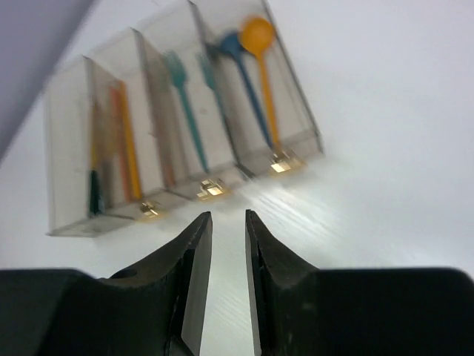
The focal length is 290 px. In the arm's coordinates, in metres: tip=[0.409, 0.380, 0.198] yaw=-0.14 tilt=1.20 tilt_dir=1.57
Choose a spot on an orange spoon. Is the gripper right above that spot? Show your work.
Orange spoon: at (257, 36)
Going straight down, the gripper lands at: (288, 244)
Gap right in the picture ≈ -0.017 m
Gap up in the picture ≈ 0.241 m
Picture right, in the arm's axes = (cos(yaw), sin(yaw)) = (cos(-0.14), sin(-0.14)) = (0.990, -0.140)
Picture up, in the arm's axes = (-sin(yaw), cos(yaw)) = (0.140, 0.990)
Move = gap right × picture right + gap up × picture up = -0.017 × (0.990, -0.140) + 0.241 × (0.140, 0.990) = (0.017, 0.241) m
Target = tip + move = (0.409, 0.380) + (0.017, 0.241) = (0.426, 0.621) m
Distance to move = √(0.017² + 0.241²) = 0.242 m
Lined up (within 0.02 m)? 0.242 ≥ 0.02, so no
